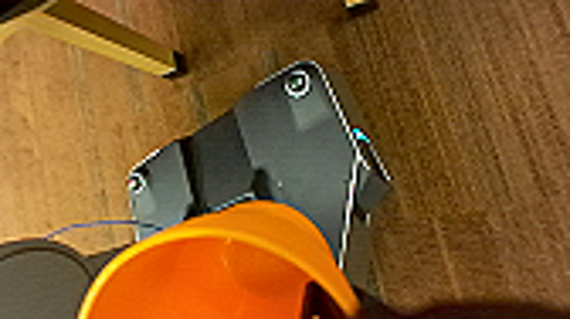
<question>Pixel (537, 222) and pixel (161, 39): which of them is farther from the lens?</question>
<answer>The more distant is pixel (161, 39).</answer>
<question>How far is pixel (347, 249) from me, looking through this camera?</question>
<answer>The camera is 57.7 centimetres from pixel (347, 249).</answer>
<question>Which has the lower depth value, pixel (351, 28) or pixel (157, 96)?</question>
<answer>That's pixel (351, 28).</answer>
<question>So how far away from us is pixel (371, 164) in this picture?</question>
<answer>The camera is 60.5 centimetres from pixel (371, 164).</answer>
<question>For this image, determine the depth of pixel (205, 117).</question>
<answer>Around 109.9 centimetres.</answer>
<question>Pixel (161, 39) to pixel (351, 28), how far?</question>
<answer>Approximately 75.0 centimetres.</answer>
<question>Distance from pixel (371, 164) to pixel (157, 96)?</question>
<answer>Around 93.0 centimetres, point to point.</answer>
